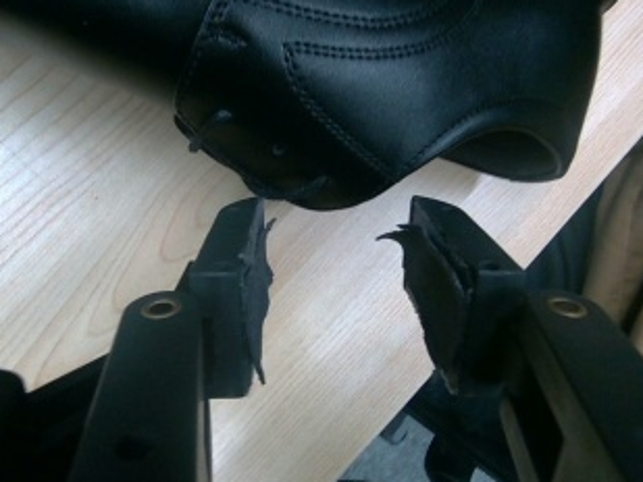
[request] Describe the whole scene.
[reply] A black leather shoe with visible stitching lies on a light wood-grain surface. Two dark gripper fingers with torn, ragged pads reach in from the bottom of the view. Past the surface's edge at the lower right, there is dark and tan material and a patch of grey floor.
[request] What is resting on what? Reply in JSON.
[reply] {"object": "black shoe", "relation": "on", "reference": "light wooden surface"}
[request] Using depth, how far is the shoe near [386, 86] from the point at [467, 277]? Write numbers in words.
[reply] six centimetres
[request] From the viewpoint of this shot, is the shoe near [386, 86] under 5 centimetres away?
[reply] nope
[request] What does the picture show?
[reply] An open gripper with worn finger pads in front of a black leather shoe on a pale wooden surface.
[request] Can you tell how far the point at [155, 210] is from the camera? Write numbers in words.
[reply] twenty centimetres
